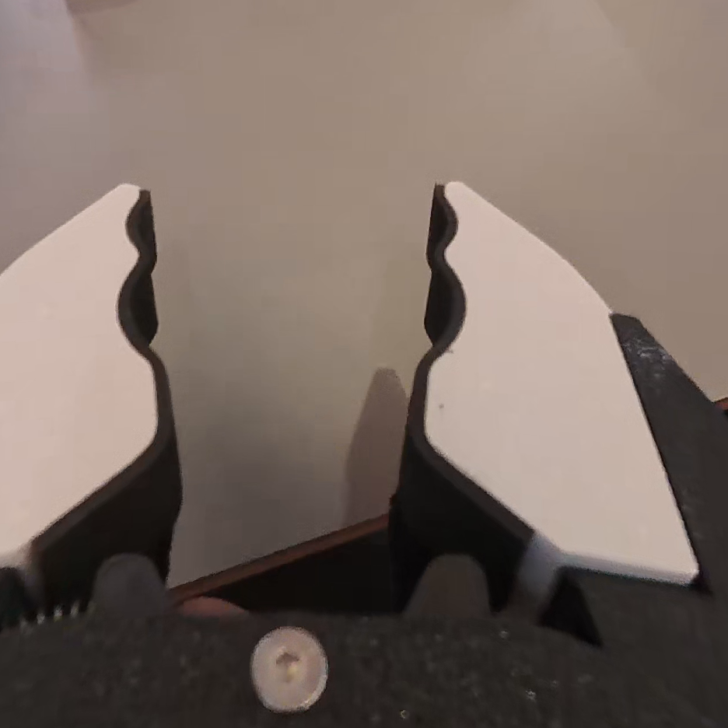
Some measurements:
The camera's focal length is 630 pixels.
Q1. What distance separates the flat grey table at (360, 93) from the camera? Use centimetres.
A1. 21.2 centimetres

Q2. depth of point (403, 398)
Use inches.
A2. 6.8 inches

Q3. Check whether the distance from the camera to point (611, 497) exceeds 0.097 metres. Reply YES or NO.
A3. NO

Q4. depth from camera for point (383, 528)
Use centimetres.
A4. 16.6 centimetres

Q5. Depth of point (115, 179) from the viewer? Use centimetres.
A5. 18.5 centimetres

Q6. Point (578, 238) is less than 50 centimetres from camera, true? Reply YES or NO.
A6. YES

